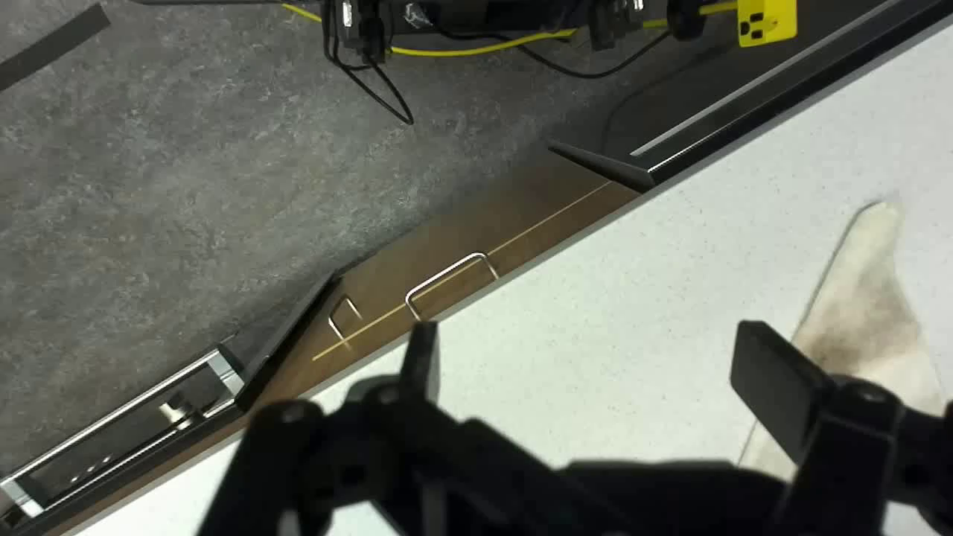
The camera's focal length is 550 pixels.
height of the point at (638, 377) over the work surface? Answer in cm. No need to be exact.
0
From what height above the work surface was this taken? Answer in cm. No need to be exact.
48
